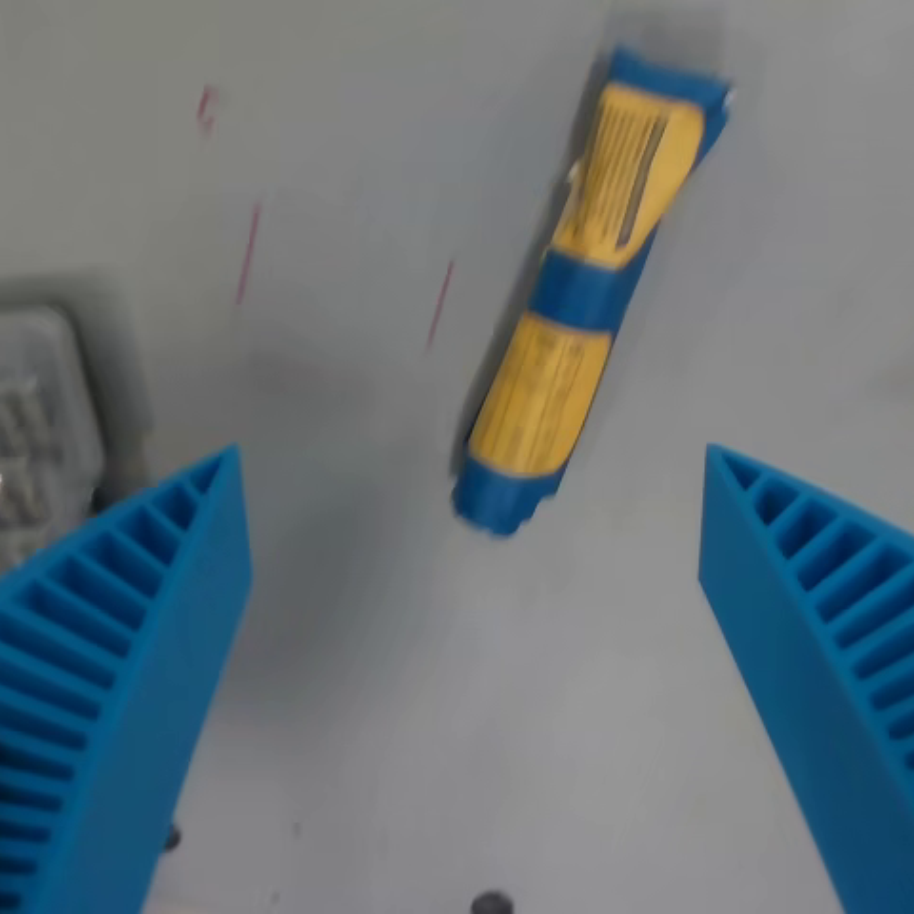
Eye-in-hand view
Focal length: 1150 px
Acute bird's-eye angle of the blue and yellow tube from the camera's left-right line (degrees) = 69
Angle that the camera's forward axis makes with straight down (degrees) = 22
